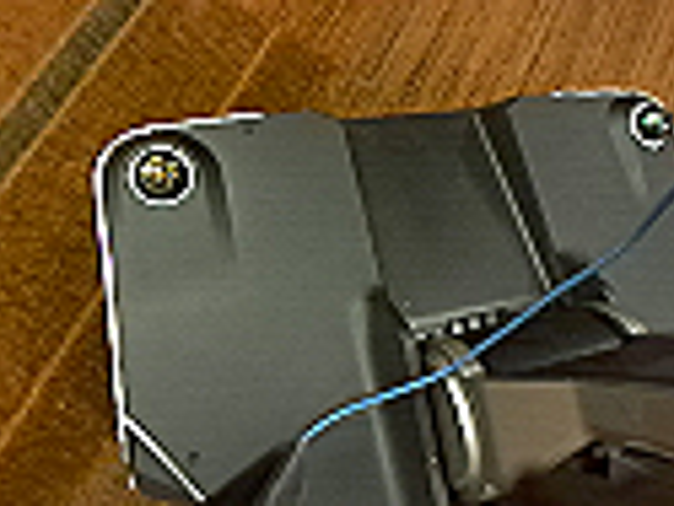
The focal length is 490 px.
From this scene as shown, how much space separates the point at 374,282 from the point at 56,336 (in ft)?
1.496

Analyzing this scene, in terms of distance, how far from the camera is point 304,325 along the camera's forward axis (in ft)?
1.411

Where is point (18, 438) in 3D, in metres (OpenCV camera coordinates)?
(-0.393, 0.231, 0.636)

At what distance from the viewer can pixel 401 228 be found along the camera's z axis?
1.609 feet

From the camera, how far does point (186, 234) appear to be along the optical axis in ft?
1.387

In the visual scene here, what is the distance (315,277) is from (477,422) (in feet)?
0.615

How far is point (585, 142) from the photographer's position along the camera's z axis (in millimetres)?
535

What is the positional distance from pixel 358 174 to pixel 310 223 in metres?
0.083

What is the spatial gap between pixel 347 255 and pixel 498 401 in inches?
7.70

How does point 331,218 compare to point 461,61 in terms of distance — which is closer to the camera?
point 331,218

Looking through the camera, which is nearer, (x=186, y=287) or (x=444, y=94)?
(x=186, y=287)

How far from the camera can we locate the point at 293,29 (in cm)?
80.5

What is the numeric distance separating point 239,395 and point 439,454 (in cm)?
16.8

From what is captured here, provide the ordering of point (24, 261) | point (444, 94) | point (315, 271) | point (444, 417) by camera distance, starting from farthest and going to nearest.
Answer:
point (444, 94) → point (24, 261) → point (315, 271) → point (444, 417)

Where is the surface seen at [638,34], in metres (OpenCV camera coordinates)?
(0.625, -0.453, 0.970)

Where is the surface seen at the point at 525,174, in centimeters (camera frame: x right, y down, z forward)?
(20.4, -8.5, 51.6)

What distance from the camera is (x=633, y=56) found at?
3.151 ft

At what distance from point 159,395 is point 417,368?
0.208m

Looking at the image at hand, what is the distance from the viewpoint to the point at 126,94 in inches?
28.78

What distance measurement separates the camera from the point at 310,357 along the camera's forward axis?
16.64 inches

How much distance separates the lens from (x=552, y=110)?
53.9 centimetres

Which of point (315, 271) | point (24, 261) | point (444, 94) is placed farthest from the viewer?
point (444, 94)

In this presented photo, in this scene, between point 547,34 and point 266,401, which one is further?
point 547,34
